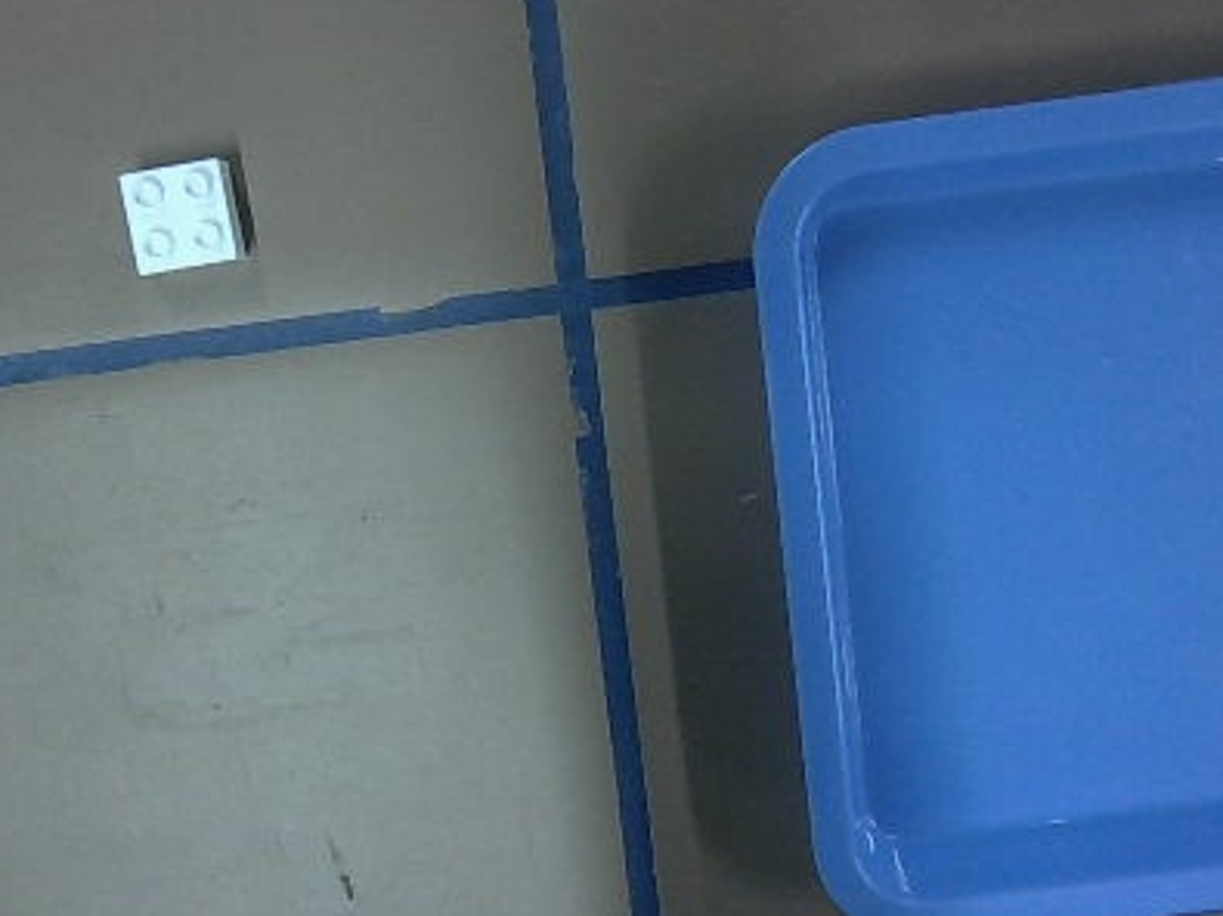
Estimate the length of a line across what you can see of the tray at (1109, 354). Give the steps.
Physical size: about 26.3 cm
Opposite edges: (1095, 97), (1176, 910)
Size in pixels = sqrt((1176 - 1095)^2 + (910 - 97)^2) = 817 px
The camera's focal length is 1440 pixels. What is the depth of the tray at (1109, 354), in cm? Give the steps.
Distance = focal length * physical size / size in pixels = 1440 * 26.3 / 817 = 46.4 cm
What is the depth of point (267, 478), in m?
0.481
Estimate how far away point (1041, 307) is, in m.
0.469
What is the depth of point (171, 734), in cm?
49.5
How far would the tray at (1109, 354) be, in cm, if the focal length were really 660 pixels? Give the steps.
Distance = focal length * physical size / size in pixels = 660 * 26.3 / 817 = 21.2 cm
